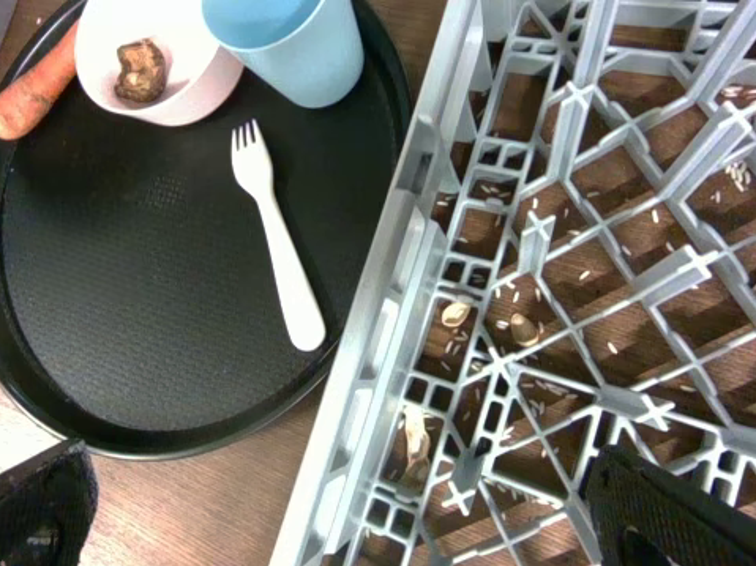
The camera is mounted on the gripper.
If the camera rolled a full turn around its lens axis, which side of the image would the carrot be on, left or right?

left

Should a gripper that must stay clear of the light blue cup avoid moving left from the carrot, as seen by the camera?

no

